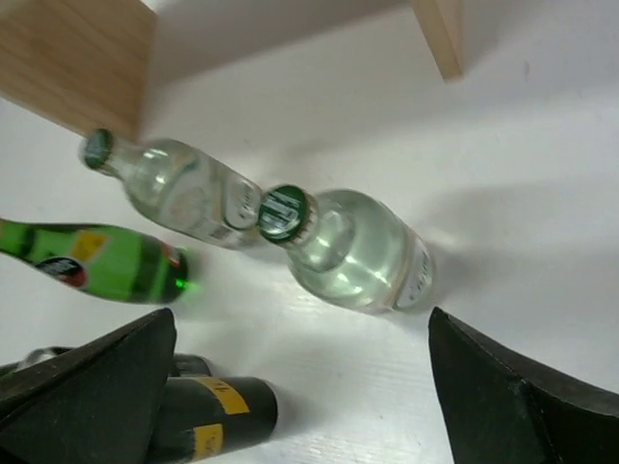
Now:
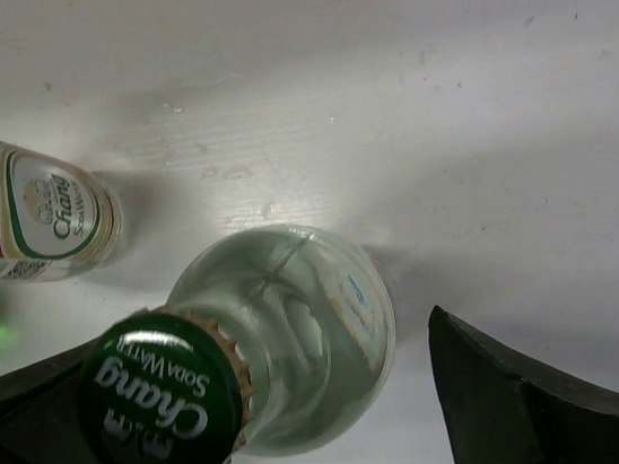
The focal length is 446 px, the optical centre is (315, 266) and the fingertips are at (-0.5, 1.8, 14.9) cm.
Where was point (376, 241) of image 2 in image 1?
[430, 236]
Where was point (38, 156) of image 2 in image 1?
[238, 174]
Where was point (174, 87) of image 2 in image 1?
[318, 142]
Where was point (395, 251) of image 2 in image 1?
[442, 244]
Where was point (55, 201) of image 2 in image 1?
[243, 196]
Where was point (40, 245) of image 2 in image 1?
[231, 218]
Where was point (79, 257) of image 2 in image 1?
[248, 233]
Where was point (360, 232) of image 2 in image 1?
[419, 230]
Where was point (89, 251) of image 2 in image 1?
[254, 231]
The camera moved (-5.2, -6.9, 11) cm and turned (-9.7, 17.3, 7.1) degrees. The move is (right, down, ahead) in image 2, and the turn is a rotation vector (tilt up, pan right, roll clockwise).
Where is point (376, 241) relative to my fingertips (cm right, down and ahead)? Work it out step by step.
In image 1: (430, 236)
Lens distortion: small
Corrected for the turn = (430, 236) rotated by (9.7, -17.3, -7.1) degrees = (285, 154)
Disparity in x = 285 - 376 = -91 px
Pixels from centre = 285 - 315 = -30 px
Depth = (focal length * move right - pixels from centre * move ahead) / disparity = (446 * (-5.2) - (-30) * 11) / (-91) = (-2319.2 - (-330)) / (-91) = -1989.2 / (-91) = 21.9 cm
Right of the camera = (x - centre x) * depth / focal length = (376 - 315) * 21.9 / 446 = 3.0 cm
Down from the camera = (y - centre y) * depth / focal length = (241 - 266) * 21.9 / 446 = -1.2 cm
Offset = (right, down, depth) - fingertips = (3.0, -1.2, 21.9) - (-0.5, 1.8, 14.9) = (3.5, -3.0, 7.0) cm
Between the fingers? no
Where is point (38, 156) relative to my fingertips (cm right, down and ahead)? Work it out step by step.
In image 1: (238, 174)
Lens distortion: small
Corrected for the turn = (238, 174) rotated by (9.7, -17.3, -7.1) degrees = (60, 97)
Disparity in y = 97 - 156 = -59 px
Pixels from centre = 97 - 266 = -169 px
Depth = (focal length * move down - pixels from centre * move ahead) / disparity = (446 * (-6.9) - (-169) * 11) / (-59) = (-3077.4 - (-1859)) / (-59) = -1218.4 / (-59) = 20.7 cm
Right of the camera ≈ -13.0 cm
Down from the camera ≈ -5.2 cm
Offset = (right, down, depth) - fingertips = (-13.0, -5.2, 20.7) - (-0.5, 1.8, 14.9) = (-12.5, -7.0, 5.8) cm
Between the fingers? no
